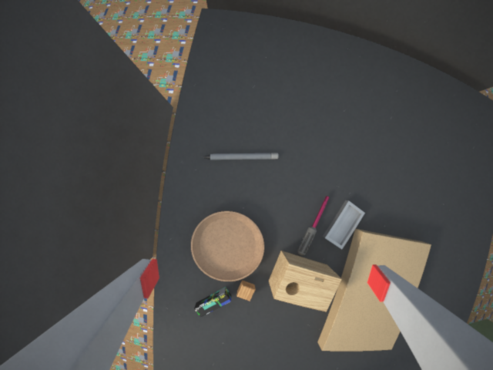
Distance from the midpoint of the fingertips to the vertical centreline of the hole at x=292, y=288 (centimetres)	13
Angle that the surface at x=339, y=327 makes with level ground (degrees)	0
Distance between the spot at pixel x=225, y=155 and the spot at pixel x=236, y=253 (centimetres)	16
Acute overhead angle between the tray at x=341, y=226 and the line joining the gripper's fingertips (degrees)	59
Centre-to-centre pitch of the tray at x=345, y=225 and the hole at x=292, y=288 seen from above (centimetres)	13
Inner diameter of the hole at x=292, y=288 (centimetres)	2
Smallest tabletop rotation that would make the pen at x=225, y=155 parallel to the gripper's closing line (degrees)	3
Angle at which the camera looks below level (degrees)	88
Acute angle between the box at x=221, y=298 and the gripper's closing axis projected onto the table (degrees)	34
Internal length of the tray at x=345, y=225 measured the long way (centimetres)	6
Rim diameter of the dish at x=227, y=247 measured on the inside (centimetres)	11
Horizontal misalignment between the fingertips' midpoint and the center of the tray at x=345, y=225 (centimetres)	16
